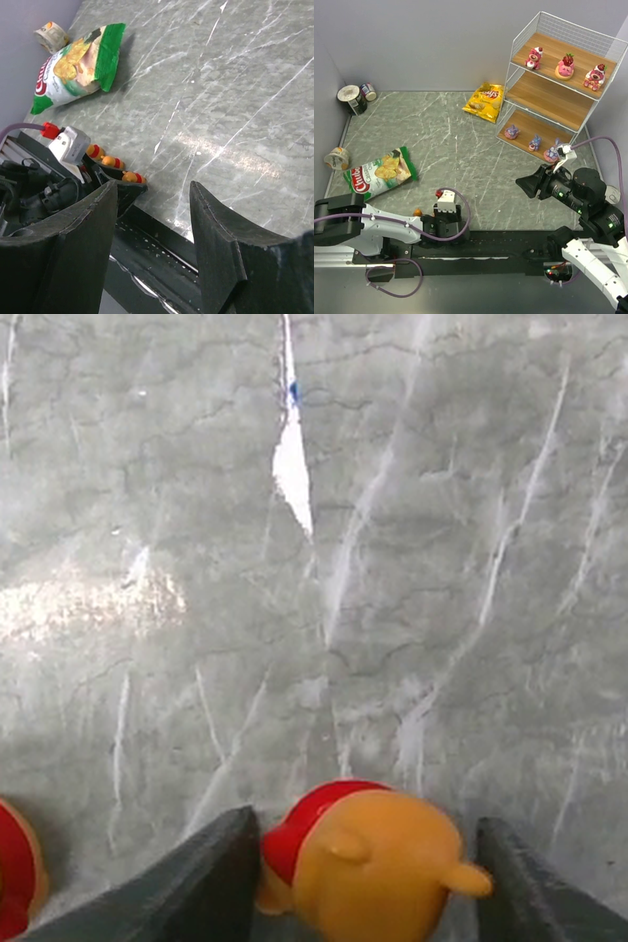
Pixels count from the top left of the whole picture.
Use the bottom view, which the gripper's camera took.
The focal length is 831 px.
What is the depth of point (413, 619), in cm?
16.0
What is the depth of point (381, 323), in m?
0.160
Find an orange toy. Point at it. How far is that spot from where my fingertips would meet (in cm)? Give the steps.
Where the fingertips would meet: pixel (363, 834), depth ≈ 14.9 cm
Orange toy: pixel (368, 869), depth ≈ 11.5 cm
Forward = object depth − fingertip depth = 11.5 − 14.9 = -3.4 cm
Right of the fingertips ≈ 0.2 cm
Down from the fingertips ≈ 0.1 cm
Distance = √(forward² + right² + down²) = √((-3.4)² + 0.2² + 0.1²) = 3.4 cm
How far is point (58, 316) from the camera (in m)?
0.150
